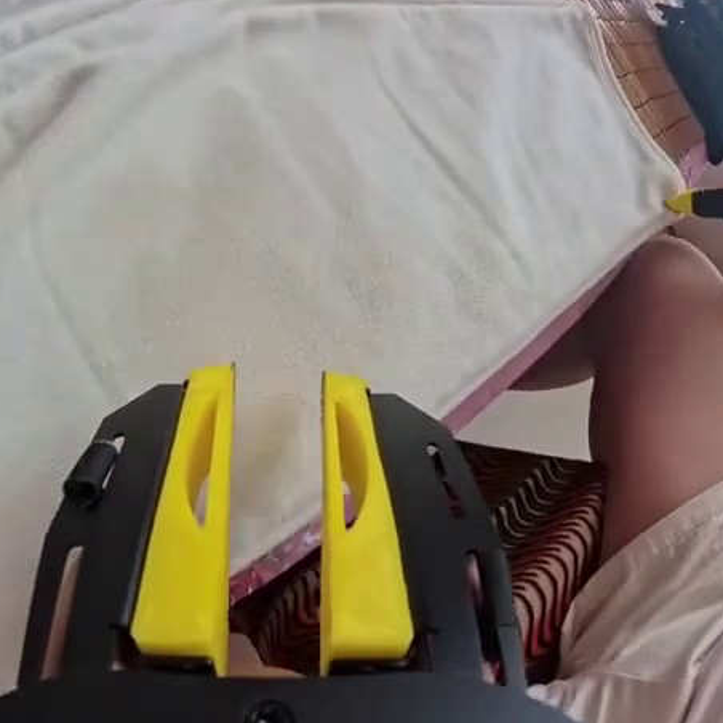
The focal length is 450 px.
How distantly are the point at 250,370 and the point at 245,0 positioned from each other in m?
0.220

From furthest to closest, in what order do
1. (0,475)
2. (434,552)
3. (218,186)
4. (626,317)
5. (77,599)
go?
(626,317) → (218,186) → (0,475) → (434,552) → (77,599)

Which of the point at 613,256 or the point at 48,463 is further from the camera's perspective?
the point at 613,256

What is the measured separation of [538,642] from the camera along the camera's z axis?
0.972 ft

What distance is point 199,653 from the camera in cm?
5.6

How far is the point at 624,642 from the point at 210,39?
0.460 meters

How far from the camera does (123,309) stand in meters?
0.167

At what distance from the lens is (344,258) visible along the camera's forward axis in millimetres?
218

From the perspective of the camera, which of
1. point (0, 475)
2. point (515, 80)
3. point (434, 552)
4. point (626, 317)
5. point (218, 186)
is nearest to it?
point (434, 552)

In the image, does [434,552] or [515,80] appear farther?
[515,80]

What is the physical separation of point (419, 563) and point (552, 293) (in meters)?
0.249

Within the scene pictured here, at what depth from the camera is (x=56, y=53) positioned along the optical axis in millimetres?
152

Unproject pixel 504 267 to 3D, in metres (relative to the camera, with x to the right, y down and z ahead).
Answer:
(0.086, -0.055, 0.262)

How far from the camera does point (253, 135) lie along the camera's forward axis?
0.197m

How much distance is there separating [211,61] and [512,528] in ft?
1.309

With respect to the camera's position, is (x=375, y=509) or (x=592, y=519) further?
(x=592, y=519)

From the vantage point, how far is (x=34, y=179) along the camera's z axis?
0.479 feet

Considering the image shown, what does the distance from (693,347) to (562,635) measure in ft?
0.891

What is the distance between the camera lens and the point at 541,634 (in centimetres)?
29.8

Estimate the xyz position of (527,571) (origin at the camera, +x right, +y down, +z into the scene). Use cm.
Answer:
(13.2, 15.9, 31.6)

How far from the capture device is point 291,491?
19.7 centimetres

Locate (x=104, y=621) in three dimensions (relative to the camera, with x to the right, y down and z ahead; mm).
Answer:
(-38, 40, 55)
